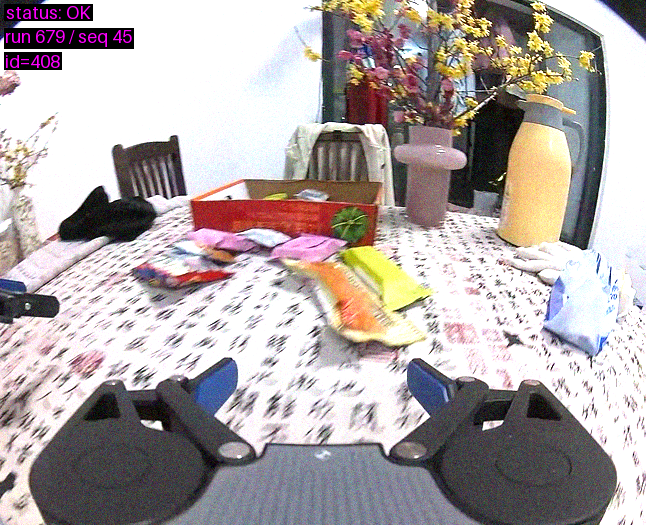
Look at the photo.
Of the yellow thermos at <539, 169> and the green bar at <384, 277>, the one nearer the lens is the green bar.
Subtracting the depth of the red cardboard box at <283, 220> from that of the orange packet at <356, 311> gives -7.6 inches.
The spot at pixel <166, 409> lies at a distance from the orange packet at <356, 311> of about 7.9 inches.
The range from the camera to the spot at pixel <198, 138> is 52.8 inches.
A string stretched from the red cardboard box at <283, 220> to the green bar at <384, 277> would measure 8.1 inches.
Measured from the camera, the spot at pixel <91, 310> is 11.5 inches away.
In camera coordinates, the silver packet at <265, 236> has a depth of 16.4 inches.
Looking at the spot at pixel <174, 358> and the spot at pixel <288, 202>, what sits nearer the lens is the spot at pixel <174, 358>.
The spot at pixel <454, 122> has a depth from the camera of 18.9 inches.
